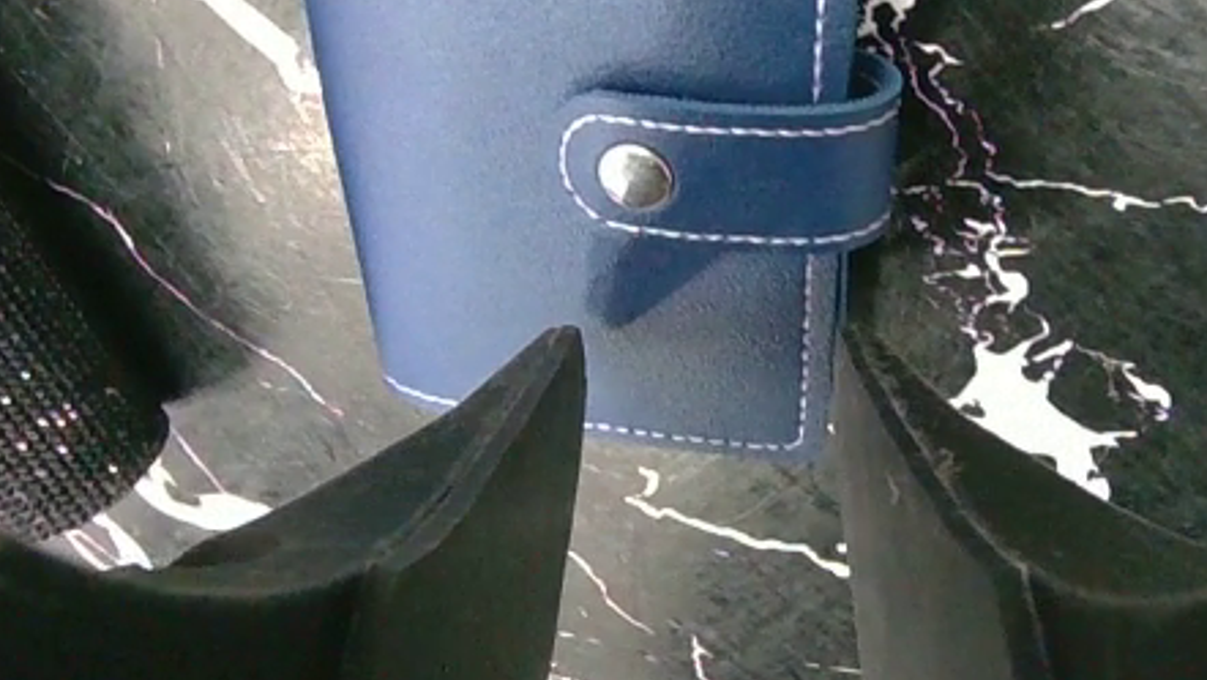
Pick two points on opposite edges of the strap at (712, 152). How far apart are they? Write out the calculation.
True size: about 4.2 cm
Edges: (561, 152), (891, 152)
Size in the image = 891 - 561 = 330 px
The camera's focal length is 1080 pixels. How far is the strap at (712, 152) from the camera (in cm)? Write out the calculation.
Depth = focal length * true size / size in the image = 1080 * 4.2 / 330 = 13.7 cm
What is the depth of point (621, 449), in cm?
19.5
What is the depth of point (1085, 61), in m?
0.138
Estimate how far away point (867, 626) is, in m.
0.117
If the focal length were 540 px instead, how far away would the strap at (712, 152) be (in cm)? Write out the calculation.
Depth = focal length * true size / size in the image = 540 * 4.2 / 330 = 6.9 cm
